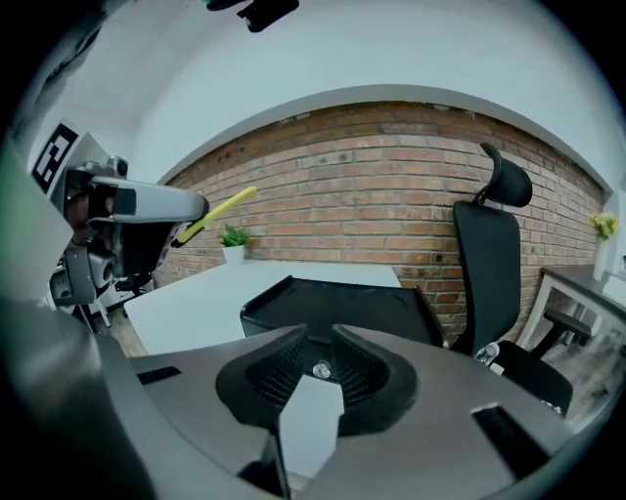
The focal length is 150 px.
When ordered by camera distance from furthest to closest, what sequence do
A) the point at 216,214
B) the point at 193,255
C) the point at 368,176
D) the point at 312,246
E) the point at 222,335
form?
the point at 193,255 > the point at 312,246 > the point at 368,176 > the point at 222,335 > the point at 216,214

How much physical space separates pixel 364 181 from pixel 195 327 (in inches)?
27.66

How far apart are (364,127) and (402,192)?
1.039 feet

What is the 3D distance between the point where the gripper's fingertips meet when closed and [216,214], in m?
0.124

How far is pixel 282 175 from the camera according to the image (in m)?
0.653

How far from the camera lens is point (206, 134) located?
58.3 centimetres

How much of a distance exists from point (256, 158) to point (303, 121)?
0.302 m

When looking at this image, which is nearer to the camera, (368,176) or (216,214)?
(216,214)

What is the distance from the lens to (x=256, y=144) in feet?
2.188

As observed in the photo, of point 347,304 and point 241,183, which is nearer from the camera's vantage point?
point 347,304

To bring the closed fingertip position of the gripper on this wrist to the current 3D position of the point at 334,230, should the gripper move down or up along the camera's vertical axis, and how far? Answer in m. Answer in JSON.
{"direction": "up", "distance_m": 0.117}

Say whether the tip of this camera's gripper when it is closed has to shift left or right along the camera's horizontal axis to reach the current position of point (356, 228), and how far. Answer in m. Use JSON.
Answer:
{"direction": "right", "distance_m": 0.175}

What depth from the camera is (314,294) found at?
23.9 centimetres

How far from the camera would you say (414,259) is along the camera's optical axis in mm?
537

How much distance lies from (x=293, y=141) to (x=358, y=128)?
0.969 ft

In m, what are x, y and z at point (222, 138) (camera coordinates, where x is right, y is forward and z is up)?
(-0.507, 0.624, 0.591)

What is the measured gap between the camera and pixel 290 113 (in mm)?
524

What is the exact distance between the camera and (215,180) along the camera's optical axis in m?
0.805

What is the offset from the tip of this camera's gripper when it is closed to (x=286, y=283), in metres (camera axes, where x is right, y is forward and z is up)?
(-0.048, 0.165, -0.018)

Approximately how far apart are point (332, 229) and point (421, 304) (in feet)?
1.570

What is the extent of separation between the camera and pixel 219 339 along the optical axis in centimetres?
22.7

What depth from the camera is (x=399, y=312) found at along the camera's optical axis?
17.5cm

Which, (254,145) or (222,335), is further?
(254,145)

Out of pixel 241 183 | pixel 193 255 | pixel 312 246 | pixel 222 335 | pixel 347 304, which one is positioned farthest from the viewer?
pixel 193 255

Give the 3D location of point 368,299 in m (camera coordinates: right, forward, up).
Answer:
(0.081, 0.213, -0.082)

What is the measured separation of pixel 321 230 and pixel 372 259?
248 millimetres

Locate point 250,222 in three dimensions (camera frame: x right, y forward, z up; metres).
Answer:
(-0.349, 0.758, 0.129)
